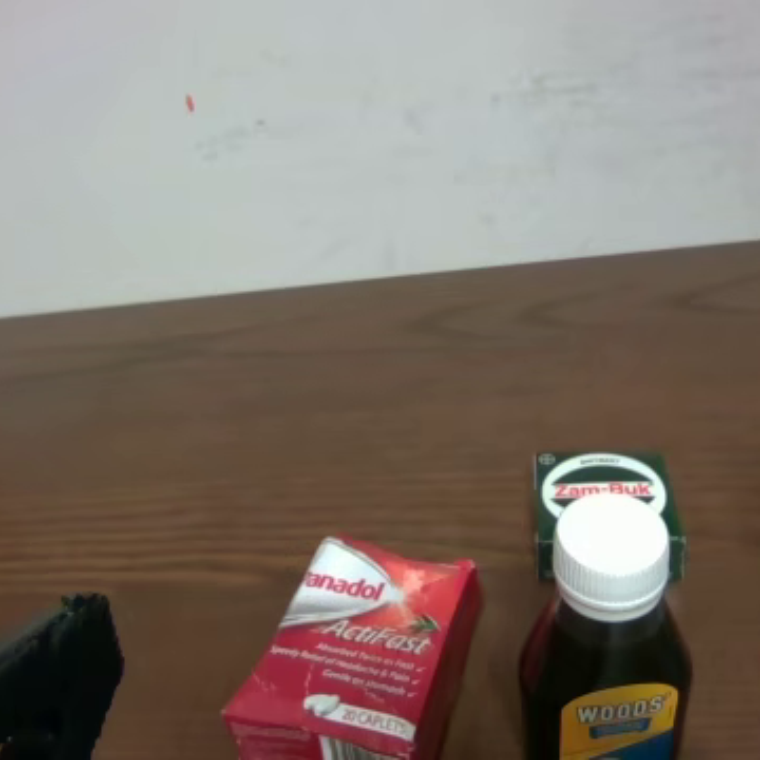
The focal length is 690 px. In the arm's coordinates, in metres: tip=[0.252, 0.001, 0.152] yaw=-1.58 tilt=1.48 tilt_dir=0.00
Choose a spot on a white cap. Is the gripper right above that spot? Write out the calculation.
White cap: at (611, 552)
Going straight down, the gripper lands: below the picture
Error right in the picture: about 0.043 m
Error up in the picture: about 0.064 m
Picture right, in the arm's axes = (cos(yaw), sin(yaw)) = (cos(-1.58), sin(-1.58)) = (-0.009, -1.000)
Picture up, in the arm's axes = (-sin(yaw), cos(yaw)) = (1.000, -0.009)
Move = error right * picture right + error up * picture up = 0.043 * (-0.009, -1.000) + 0.064 * (1.000, -0.009) = (0.064, -0.044) m
Goal = tip + move = (0.252, 0.001) + (0.064, -0.044) = (0.316, -0.043) m
Distance to move = sqrt(0.064^2 + (-0.044)^2) = 0.078 m
Lined up (within 0.02 m)? 0.078 >= 0.02, so no
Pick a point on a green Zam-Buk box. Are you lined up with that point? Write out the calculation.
Green Zam-Buk box: at (573, 476)
Going straight down, the gripper lands: below the picture
Error right in the picture: about 0.058 m
Error up in the picture: about 0.193 m
Picture right, in the arm's axes = (cos(yaw), sin(yaw)) = (cos(-1.58), sin(-1.58)) = (-0.009, -1.000)
Picture up, in the arm's axes = (-sin(yaw), cos(yaw)) = (1.000, -0.009)
Move = error right * picture right + error up * picture up = 0.058 * (-0.009, -1.000) + 0.193 * (1.000, -0.009) = (0.192, -0.060) m
Goal = tip + move = (0.252, 0.001) + (0.192, -0.060) = (0.444, -0.059) m
Distance to move = sqrt(0.192^2 + (-0.060)^2) = 0.201 m
Lined up (within 0.02 m)? 0.201 >= 0.02, so no
